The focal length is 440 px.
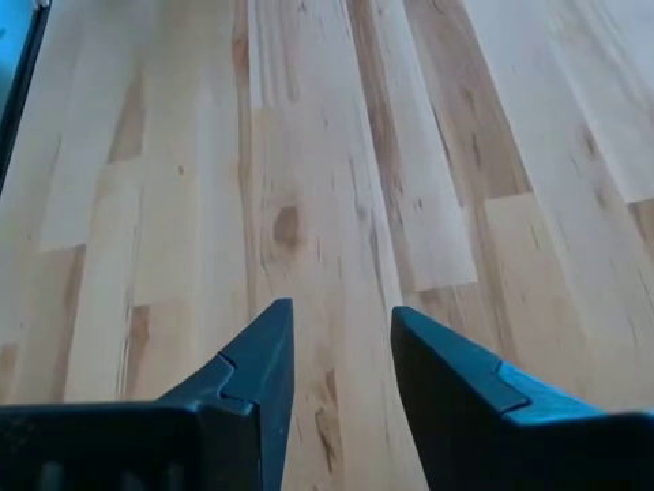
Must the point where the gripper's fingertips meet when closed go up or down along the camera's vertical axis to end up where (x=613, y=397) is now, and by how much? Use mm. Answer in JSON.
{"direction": "down", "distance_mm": 55}

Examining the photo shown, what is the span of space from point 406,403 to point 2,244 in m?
0.374

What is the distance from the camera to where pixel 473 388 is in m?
0.067

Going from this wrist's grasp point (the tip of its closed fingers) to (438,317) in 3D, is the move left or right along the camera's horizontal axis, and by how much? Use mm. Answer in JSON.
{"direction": "right", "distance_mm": 55}

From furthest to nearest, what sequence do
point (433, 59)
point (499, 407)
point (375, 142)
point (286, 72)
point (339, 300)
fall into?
point (286, 72) → point (433, 59) → point (375, 142) → point (339, 300) → point (499, 407)

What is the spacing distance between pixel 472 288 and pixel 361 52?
8.12 inches

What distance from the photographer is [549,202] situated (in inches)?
10.35

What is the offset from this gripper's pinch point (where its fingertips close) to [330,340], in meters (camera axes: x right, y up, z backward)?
(-0.005, -0.036, -0.146)

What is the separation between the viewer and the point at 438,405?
7.9 centimetres

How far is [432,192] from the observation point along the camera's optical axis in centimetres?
28.1

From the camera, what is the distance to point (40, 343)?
0.296 meters

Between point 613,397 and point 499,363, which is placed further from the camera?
point 613,397

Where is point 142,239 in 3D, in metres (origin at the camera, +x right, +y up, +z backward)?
(-0.134, 0.004, -0.315)

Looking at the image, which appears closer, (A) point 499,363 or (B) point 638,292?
(A) point 499,363

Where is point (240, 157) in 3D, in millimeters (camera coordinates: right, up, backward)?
(-64, 65, -327)

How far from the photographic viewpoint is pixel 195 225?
31.0 centimetres

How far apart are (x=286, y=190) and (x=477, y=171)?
0.412 feet

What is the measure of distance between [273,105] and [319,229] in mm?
119

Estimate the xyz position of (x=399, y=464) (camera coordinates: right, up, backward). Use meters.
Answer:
(0.037, -0.110, -0.222)

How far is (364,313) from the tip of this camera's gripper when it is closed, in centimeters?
15.1

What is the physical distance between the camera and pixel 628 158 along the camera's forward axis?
0.264 metres

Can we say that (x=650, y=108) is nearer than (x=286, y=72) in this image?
Yes

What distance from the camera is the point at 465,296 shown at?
0.821 ft

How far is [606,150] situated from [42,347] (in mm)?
386

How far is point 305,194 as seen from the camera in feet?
0.988

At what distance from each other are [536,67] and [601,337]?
0.609 feet

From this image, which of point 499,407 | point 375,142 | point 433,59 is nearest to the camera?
point 499,407
